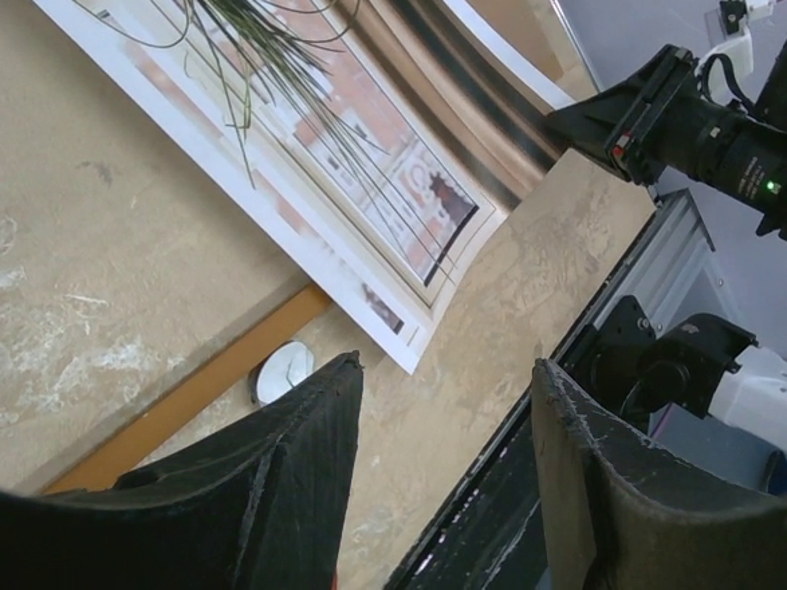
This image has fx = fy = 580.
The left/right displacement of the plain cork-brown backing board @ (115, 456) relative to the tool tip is nineteen centimetres left.
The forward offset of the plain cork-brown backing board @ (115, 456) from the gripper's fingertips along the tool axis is five centimetres.
